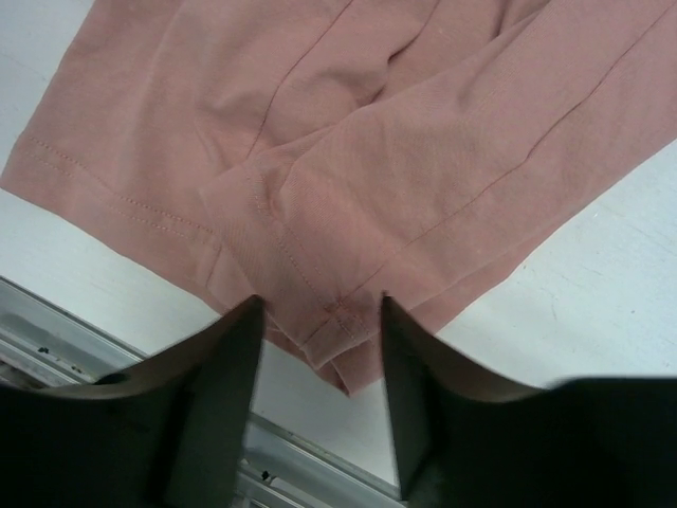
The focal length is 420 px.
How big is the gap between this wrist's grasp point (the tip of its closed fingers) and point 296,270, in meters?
0.017

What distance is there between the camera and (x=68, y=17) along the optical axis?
17.8cm

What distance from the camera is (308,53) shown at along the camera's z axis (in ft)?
0.546

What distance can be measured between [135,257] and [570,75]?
19.6 centimetres

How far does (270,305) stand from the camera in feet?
0.524

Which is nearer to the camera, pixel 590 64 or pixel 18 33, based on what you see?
pixel 590 64

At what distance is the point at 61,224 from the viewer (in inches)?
7.55

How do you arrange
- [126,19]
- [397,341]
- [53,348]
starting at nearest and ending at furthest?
[397,341] → [126,19] → [53,348]

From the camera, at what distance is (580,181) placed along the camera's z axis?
16.0cm

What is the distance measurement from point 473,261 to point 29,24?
21.7 centimetres

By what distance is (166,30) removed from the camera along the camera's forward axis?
0.174 metres

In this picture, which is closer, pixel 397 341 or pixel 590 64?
pixel 397 341

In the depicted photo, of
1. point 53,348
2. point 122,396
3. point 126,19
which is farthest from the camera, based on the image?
point 53,348

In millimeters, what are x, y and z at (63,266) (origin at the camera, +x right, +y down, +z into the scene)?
(-130, 3, 195)

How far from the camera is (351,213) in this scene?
0.168 metres

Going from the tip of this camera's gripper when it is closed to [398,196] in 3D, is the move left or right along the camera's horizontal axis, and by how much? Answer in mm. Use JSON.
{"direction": "right", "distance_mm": 30}

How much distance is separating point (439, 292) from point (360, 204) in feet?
0.165

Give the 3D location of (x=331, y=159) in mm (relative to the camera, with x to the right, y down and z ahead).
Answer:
(-3, -40, 163)

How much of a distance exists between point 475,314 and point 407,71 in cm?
11.2

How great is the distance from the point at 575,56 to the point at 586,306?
0.353 ft

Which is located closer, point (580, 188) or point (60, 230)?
point (580, 188)

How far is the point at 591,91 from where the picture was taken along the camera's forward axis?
0.156 m

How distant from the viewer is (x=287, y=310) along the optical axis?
0.160m

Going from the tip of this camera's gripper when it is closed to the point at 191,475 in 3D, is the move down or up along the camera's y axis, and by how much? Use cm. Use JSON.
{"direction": "down", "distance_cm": 2.4}

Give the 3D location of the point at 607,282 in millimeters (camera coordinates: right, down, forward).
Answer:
(123, 10, 188)

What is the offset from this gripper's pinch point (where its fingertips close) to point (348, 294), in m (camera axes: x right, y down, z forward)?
(0.010, -0.003, 0.014)

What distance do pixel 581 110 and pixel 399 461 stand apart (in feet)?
0.463
